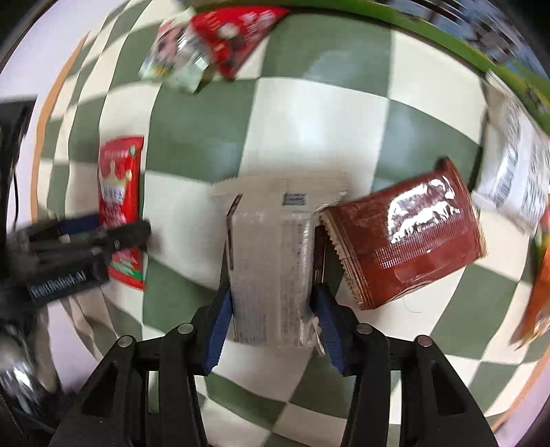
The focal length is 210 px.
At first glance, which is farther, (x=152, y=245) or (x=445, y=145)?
(x=152, y=245)

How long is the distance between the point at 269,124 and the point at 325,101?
33 mm

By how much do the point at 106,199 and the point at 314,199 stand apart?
0.173 meters

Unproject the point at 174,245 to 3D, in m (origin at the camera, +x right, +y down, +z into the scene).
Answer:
(-0.071, 0.009, 0.140)

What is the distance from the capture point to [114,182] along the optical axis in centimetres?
13.6

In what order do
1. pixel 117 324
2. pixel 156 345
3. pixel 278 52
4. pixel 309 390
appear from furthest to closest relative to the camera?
pixel 117 324
pixel 309 390
pixel 278 52
pixel 156 345

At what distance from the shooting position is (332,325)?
0.254 ft

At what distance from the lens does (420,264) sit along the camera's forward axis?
3.68 inches

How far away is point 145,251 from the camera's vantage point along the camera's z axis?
15.0cm

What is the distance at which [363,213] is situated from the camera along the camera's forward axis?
9.8 centimetres

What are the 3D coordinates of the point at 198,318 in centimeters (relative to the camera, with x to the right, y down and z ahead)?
(-3.3, 3.8, 8.4)

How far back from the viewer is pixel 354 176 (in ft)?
0.327

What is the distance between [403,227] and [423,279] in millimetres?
33

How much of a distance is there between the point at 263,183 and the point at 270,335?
0.258 ft

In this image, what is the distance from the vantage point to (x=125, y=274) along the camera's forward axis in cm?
15.9

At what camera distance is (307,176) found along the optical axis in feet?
0.345

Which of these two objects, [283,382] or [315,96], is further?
[283,382]

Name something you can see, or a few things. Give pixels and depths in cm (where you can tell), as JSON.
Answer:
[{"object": "brown packet", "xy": [406, 240], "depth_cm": 9.4}, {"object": "white packet", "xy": [516, 171]}, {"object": "grey-white snack packet", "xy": [275, 254], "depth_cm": 9.4}]
